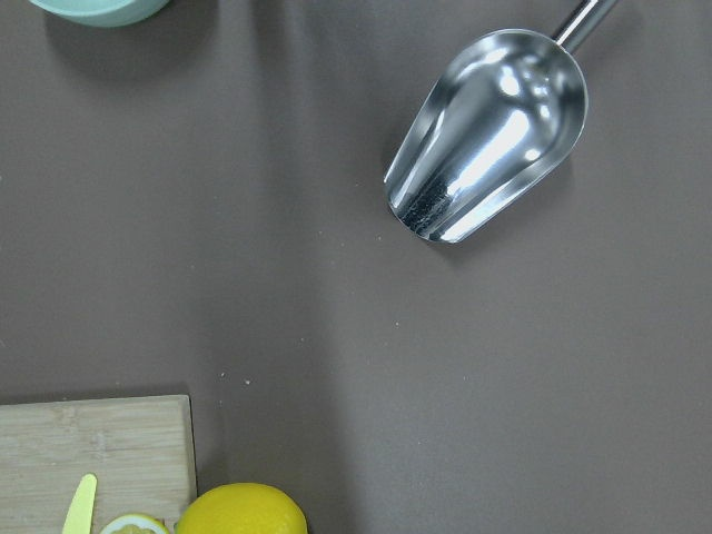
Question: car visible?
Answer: No

